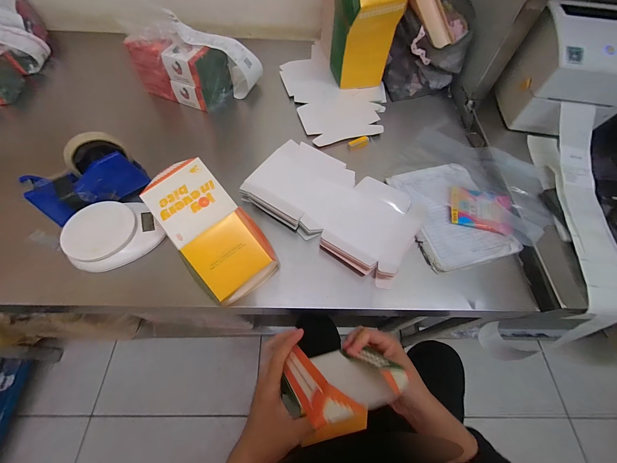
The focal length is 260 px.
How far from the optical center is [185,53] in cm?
54.7

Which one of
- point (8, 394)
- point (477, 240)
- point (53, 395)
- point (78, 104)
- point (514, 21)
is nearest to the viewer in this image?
point (477, 240)

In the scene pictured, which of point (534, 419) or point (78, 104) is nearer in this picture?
point (78, 104)

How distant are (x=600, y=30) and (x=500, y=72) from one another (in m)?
0.17

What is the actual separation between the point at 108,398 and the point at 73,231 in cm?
98.5

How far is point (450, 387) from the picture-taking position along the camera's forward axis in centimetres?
57.9

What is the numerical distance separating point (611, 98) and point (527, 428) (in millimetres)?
1120

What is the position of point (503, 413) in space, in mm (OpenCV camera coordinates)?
(754, 703, 1007)

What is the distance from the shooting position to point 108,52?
31.45 inches

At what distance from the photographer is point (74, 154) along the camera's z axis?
0.41 m

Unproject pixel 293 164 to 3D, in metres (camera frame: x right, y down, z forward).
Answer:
(-0.029, -0.133, 0.522)

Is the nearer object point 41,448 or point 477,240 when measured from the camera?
point 477,240

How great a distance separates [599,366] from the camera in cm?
103.6

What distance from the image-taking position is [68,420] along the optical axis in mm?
958

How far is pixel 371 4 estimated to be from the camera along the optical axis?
0.48 metres

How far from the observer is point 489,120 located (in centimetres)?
61.8

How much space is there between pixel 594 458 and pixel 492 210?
115.1 centimetres

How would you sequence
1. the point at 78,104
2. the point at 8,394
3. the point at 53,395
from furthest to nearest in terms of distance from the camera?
the point at 53,395, the point at 8,394, the point at 78,104

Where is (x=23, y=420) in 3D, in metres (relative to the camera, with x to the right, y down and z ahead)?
(-1.015, 0.673, 0.932)

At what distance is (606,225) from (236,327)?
0.95 metres

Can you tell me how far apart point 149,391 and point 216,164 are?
0.99 meters

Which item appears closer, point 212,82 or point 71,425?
point 212,82

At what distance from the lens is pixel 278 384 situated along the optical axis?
0.29m
